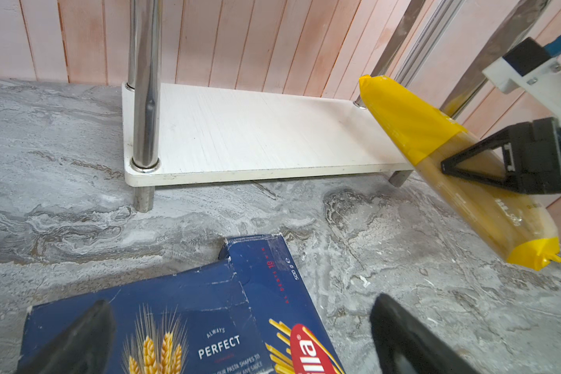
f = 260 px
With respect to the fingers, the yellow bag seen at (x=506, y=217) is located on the right.
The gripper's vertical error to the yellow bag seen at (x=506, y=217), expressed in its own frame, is 0.09m down.
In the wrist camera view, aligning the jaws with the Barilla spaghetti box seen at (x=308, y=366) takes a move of 0.05m right and 0.13m down.
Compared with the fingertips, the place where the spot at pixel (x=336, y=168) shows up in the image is higher.
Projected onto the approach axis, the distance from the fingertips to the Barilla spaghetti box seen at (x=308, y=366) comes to 0.05m.
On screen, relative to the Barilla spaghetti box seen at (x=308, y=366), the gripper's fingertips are higher.
